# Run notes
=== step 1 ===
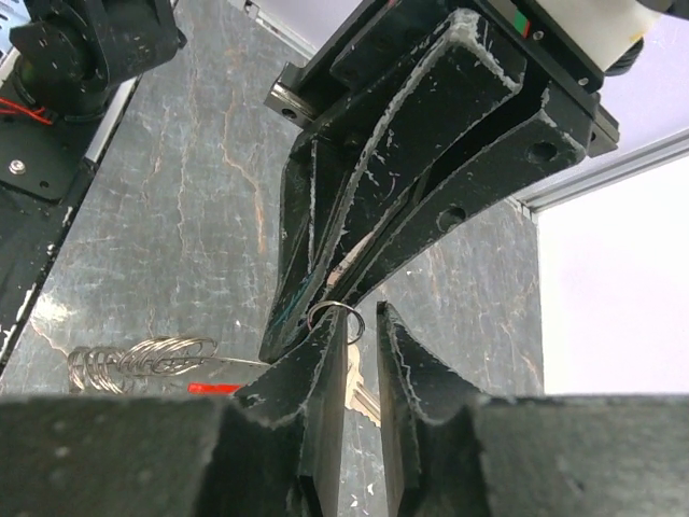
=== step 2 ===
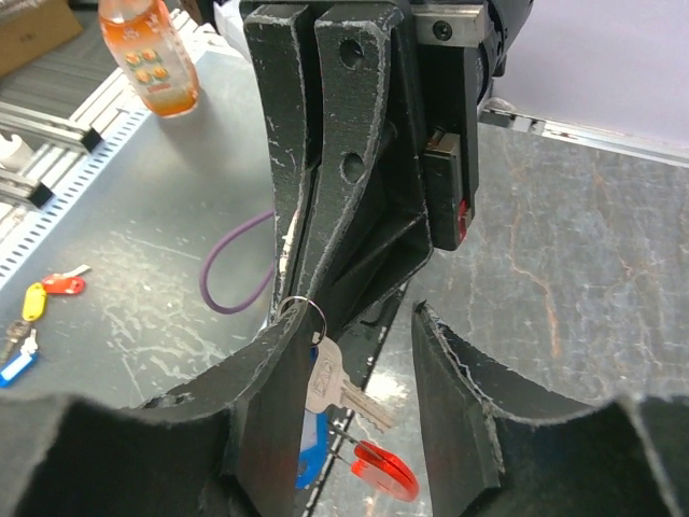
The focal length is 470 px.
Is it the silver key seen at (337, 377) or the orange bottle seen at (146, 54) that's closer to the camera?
Of the orange bottle seen at (146, 54) and the silver key seen at (337, 377), the one nearer the lens is the silver key.
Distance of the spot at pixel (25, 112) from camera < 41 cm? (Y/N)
N.
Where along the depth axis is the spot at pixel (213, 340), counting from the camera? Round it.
In this image, the depth of the spot at pixel (213, 340) is roughly 51 cm.
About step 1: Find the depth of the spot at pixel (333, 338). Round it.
Looking through the camera, the spot at pixel (333, 338) is about 11 cm away.
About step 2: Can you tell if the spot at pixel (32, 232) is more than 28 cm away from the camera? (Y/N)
Y.
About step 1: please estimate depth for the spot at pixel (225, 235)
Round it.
The distance between the lens and the spot at pixel (225, 235) is 47 cm.
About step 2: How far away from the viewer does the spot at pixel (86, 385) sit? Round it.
The spot at pixel (86, 385) appears at a camera distance of 51 cm.
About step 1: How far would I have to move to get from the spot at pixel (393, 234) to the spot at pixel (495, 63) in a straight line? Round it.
A string stretched from the spot at pixel (393, 234) to the spot at pixel (495, 63) would measure 6 cm.
